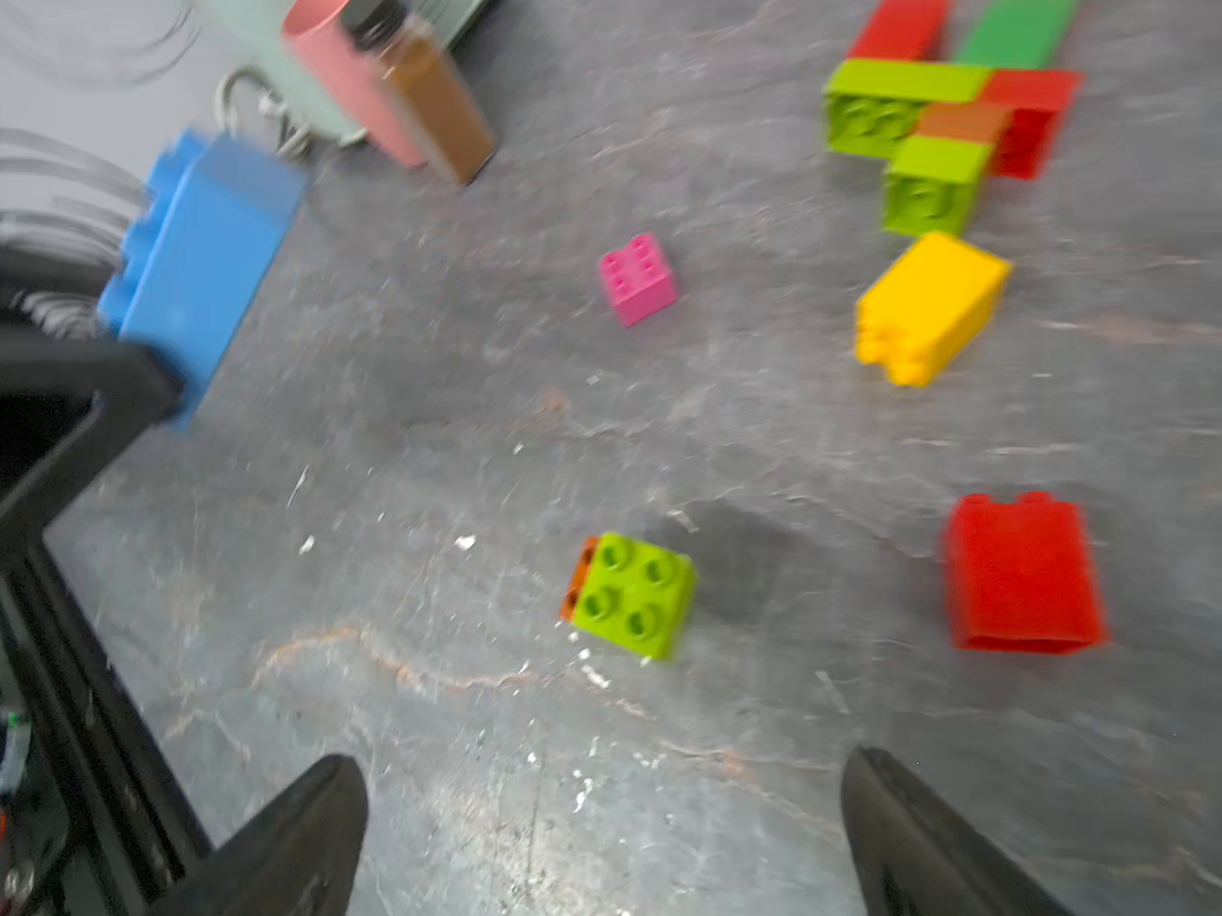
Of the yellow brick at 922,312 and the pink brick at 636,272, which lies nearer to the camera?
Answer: The yellow brick
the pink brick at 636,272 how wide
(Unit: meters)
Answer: Approximately 0.034 meters
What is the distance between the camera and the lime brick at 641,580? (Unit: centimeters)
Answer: Approximately 17.2 centimeters
